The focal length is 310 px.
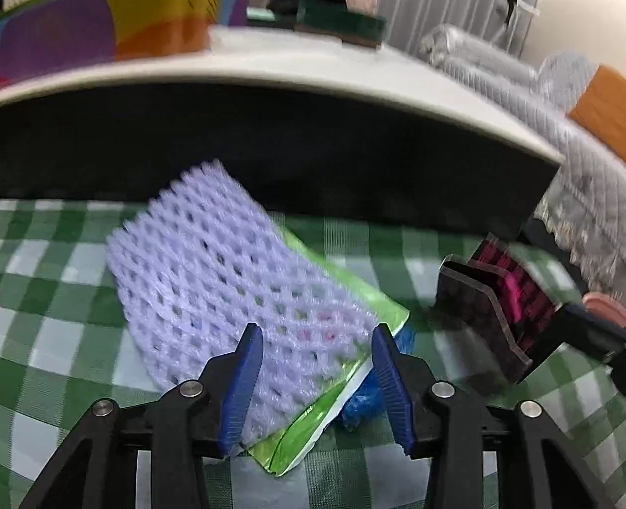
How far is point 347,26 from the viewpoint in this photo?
14.18 inches

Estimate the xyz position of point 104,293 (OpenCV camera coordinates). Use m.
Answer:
(-0.120, 0.022, 0.147)

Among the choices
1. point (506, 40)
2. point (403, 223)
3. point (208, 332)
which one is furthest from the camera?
point (506, 40)

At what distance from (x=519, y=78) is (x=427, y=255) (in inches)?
71.76

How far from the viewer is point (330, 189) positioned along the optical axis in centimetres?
19.8

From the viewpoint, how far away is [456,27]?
4.914 ft

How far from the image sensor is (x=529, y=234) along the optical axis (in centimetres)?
75.6

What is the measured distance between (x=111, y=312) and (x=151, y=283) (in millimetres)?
38

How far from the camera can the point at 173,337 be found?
0.400ft

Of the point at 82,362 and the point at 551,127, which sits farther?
the point at 551,127

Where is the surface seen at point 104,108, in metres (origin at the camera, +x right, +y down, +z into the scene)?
(-0.128, -0.089, 0.140)

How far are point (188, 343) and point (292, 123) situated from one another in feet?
0.417

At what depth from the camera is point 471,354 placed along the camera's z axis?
0.163m

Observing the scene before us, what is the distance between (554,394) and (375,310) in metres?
0.152

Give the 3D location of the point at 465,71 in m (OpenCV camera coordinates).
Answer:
(0.662, -0.799, 1.045)

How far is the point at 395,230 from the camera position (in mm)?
223

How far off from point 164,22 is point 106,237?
0.149m

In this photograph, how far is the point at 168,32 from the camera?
14.6 centimetres

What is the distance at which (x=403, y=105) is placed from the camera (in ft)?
0.518

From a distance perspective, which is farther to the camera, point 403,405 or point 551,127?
point 551,127

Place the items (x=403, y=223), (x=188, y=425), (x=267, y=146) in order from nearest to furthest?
(x=188, y=425) < (x=267, y=146) < (x=403, y=223)

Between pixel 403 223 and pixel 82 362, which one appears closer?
pixel 82 362
